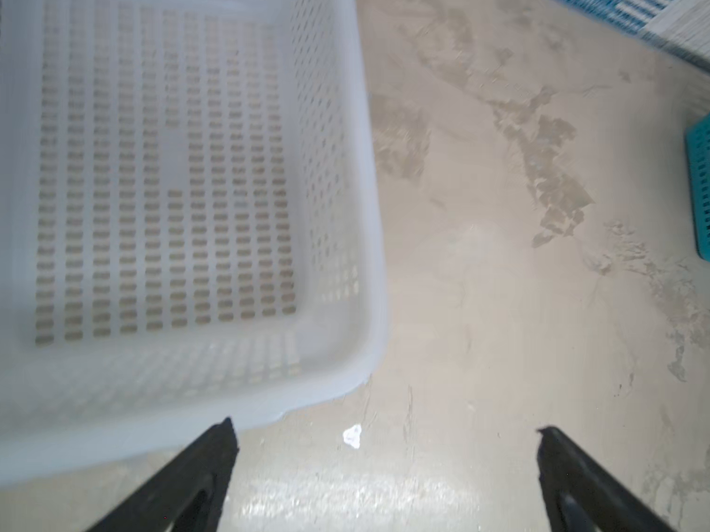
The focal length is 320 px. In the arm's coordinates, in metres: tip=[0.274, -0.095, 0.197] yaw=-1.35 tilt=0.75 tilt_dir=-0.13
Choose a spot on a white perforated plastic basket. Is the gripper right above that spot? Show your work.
White perforated plastic basket: pixel (371, 238)
Where the gripper would land: (338, 403)
Offset right in the picture ≈ 0.016 m
Offset up in the picture ≈ 0.087 m
Picture right, in the arm's axes = (cos(yaw), sin(yaw)) = (cos(-1.35), sin(-1.35)) = (0.219, -0.976)
Picture up, in the arm's axes = (-sin(yaw), cos(yaw)) = (0.976, 0.219)
Move = offset right * picture right + offset up * picture up = 0.016 * (0.219, -0.976) + 0.087 * (0.976, 0.219) = (0.088, 0.003) m
Goal = tip + move = (0.274, -0.095) + (0.088, 0.003) = (0.362, -0.092) m
Length of the move = sqrt(0.088^2 + 0.003^2) = 0.088 m
Lined up (within 0.02 m)? 0.088 >= 0.02, so no
